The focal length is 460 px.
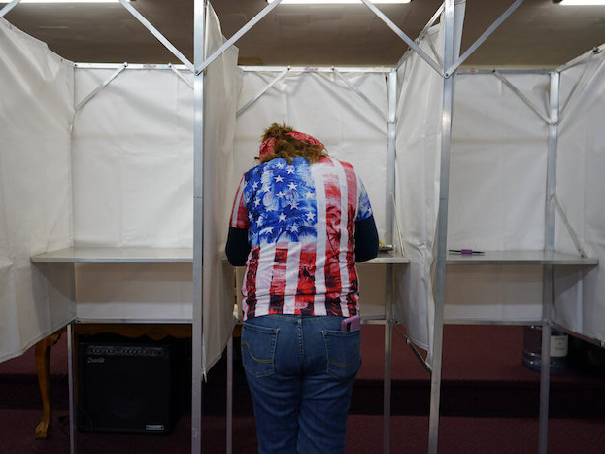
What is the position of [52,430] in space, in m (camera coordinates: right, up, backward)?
(-1.41, -1.15, -2.59)

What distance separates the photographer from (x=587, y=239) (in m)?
1.98

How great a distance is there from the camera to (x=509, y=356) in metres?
3.84

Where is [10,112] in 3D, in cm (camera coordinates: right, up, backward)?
(-108, 42, -169)

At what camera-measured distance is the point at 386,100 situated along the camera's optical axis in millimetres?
2259

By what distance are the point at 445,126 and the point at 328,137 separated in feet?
2.70

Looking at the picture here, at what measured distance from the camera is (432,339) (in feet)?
5.53

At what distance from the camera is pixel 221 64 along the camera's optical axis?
1.75 meters

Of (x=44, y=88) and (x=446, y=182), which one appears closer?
(x=446, y=182)

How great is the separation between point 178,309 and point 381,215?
1114mm

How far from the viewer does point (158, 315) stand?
2282 mm

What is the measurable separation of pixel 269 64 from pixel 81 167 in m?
3.38

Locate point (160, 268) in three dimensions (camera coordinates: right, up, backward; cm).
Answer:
(-70, -21, -227)

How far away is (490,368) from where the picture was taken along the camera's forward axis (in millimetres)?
3454

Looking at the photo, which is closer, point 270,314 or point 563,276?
point 270,314

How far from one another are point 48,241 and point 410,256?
5.16 ft

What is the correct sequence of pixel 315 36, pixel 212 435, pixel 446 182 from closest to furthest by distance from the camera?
pixel 446 182 < pixel 212 435 < pixel 315 36

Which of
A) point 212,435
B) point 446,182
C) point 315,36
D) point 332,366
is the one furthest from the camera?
point 315,36

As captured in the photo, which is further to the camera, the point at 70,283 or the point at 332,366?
the point at 70,283

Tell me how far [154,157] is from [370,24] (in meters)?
2.78

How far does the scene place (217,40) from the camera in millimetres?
1676

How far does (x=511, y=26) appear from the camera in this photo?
424 cm

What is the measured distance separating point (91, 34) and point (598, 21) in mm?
4635
